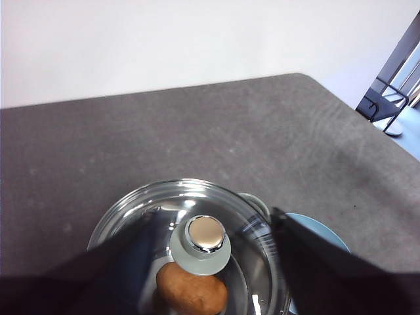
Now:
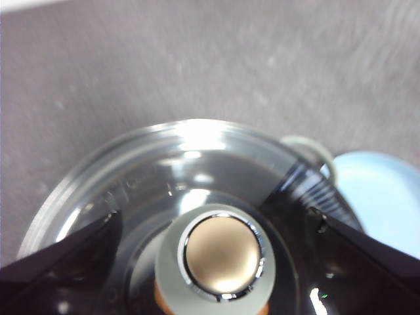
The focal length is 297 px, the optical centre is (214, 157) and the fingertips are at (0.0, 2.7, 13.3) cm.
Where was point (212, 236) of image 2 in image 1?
[201, 224]
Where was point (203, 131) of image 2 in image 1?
[192, 185]
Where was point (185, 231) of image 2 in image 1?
[188, 223]
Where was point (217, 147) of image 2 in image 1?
[201, 196]
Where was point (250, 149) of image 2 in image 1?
[221, 198]
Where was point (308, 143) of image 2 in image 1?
[255, 198]
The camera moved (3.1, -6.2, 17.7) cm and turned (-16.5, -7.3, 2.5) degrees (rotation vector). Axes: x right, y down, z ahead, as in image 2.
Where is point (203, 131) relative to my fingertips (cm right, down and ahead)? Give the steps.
Match in image 1: (192, 185)
Lens distortion: small
Corrected for the turn = (192, 185) rotated by (16.5, 7.3, -2.5) degrees = (229, 99)
Shift in y = 99 − 131 = -32 px
Pixels from centre = 99 − 157 = -58 px
Depth = (focal length × move down − pixels from centre × move ahead) ÷ shift = (297 × (-6.2) − (-58) × 17.7) ÷ (-32) = (-1841.4 − (-1026.6)) ÷ (-32) = -814.8 ÷ (-32) = 25.5 cm
Right of the camera = (x − centre x) × depth ÷ focal length = (203 − 214) × 25.5 ÷ 297 = -0.9 cm
Down from the camera = (y − centre y) × depth ÷ focal length = (131 − 157) × 25.5 ÷ 297 = -2.2 cm
Offset = (right, down, depth) − fingertips = (-0.9, -2.2, 25.5) − (0.0, 2.7, 13.3) = (-0.9, -4.9, 12.2) cm
Between the fingers? no
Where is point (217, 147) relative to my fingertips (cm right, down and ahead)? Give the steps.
Match in image 1: (201, 196)
Lens distortion: small
Corrected for the turn = (201, 196) rotated by (16.5, 7.3, -2.5) degrees = (239, 109)
Shift in y = 109 − 147 = -38 px
Pixels from centre = 109 − 157 = -48 px
Depth = (focal length × move down − pixels from centre × move ahead) ÷ shift = (297 × (-6.2) − (-48) × 17.7) ÷ (-38) = (-1841.4 − (-849.6)) ÷ (-38) = -991.8 ÷ (-38) = 26.1 cm
Right of the camera = (x − centre x) × depth ÷ focal length = (217 − 214) × 26.1 ÷ 297 = 0.3 cm
Down from the camera = (y − centre y) × depth ÷ focal length = (147 − 157) × 26.1 ÷ 297 = -0.9 cm
Offset = (right, down, depth) − fingertips = (0.3, -0.9, 26.1) − (0.0, 2.7, 13.3) = (0.3, -3.6, 12.8) cm
Between the fingers? no
